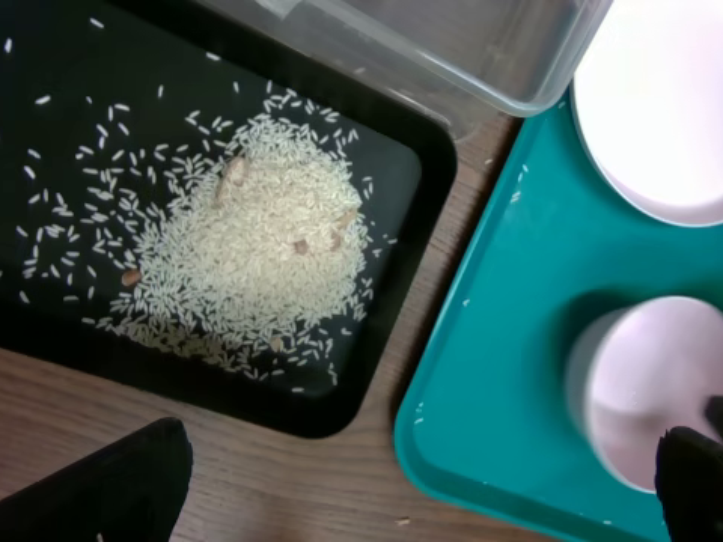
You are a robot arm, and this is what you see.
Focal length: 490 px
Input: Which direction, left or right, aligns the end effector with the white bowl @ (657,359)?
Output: right
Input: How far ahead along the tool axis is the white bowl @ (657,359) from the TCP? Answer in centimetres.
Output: around 19.8 cm
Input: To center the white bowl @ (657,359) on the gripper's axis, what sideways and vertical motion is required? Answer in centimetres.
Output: 15.5 cm right / 12.4 cm down
